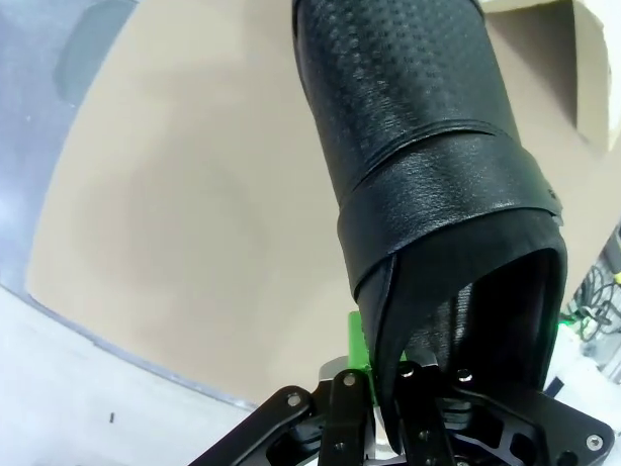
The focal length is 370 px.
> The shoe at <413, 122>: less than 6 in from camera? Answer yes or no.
Yes.
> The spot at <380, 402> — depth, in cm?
10.2 cm.
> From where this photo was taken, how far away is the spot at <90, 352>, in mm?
1359 mm.
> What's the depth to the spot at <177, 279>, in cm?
31.5 cm.
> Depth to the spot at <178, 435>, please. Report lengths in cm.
160.7 cm.
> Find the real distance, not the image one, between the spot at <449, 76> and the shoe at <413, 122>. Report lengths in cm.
2.1 cm.
